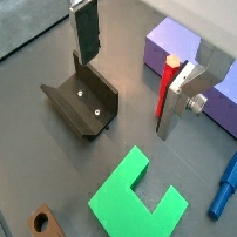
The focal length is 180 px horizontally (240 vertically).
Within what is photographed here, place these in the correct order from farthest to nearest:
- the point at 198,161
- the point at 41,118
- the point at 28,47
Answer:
the point at 28,47 → the point at 41,118 → the point at 198,161

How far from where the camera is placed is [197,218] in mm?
273

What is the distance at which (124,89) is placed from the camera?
0.38 meters

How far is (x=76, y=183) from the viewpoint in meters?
0.29

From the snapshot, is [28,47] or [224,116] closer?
[224,116]

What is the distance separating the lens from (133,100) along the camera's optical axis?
0.37 m

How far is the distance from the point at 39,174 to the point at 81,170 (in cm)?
7.0

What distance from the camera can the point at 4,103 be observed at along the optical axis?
14.28 inches

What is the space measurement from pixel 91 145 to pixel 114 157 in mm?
45

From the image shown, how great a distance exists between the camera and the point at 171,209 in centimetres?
24.9

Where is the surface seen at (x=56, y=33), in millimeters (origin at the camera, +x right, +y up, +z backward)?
(-157, 163, -465)

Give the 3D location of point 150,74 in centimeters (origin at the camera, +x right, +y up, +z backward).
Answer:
(7.0, 7.2, -40.5)

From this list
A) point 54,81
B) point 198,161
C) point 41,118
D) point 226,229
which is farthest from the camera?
point 54,81

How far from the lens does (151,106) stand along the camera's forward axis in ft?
1.20

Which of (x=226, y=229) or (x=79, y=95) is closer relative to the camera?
(x=226, y=229)

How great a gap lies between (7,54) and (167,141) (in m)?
0.38

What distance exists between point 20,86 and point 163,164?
315mm

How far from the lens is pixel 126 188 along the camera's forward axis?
0.26 metres

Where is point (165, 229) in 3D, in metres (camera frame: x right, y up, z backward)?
(0.062, -0.110, -0.238)

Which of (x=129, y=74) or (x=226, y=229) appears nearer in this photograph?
(x=226, y=229)

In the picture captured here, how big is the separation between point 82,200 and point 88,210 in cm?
1.6

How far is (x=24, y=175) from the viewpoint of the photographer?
297 mm

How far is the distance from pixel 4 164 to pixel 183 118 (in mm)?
330
